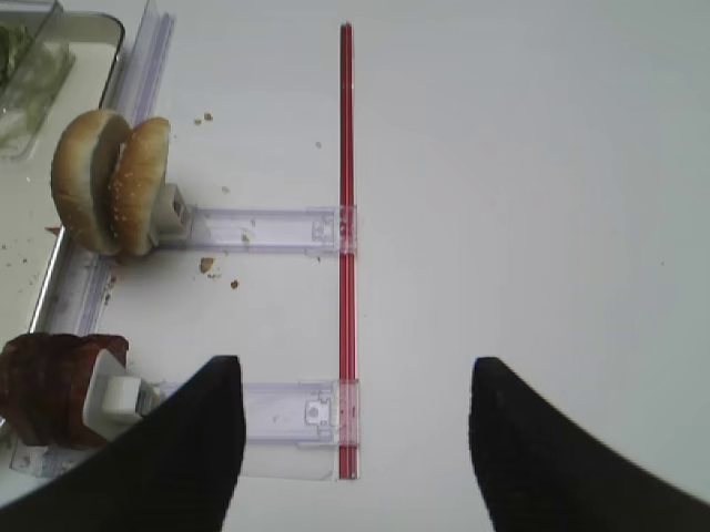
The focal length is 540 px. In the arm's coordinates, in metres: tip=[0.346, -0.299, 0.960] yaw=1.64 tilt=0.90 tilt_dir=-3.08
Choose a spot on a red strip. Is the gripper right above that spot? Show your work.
Red strip: at (348, 453)
Where the gripper would land: (349, 496)
Offset right in the picture ≈ 0.000 m
Offset up in the picture ≈ 0.022 m
Picture right, in the arm's axes = (cos(yaw), sin(yaw)) = (cos(1.64), sin(1.64)) = (-0.069, 0.998)
Picture up, in the arm's axes = (-sin(yaw), cos(yaw)) = (-0.998, -0.069)
Move = offset right × picture right + offset up × picture up = 0.000 × (-0.069, 0.998) + 0.022 × (-0.998, -0.069) = (-0.022, -0.002) m
Goal = tip + move = (0.346, -0.299) + (-0.022, -0.002) = (0.324, -0.301) m
Distance to move = √((-0.022)² + (-0.002)²) = 0.022 m
Lined up (within 0.02 m)? 0.022 ≥ 0.02, so no
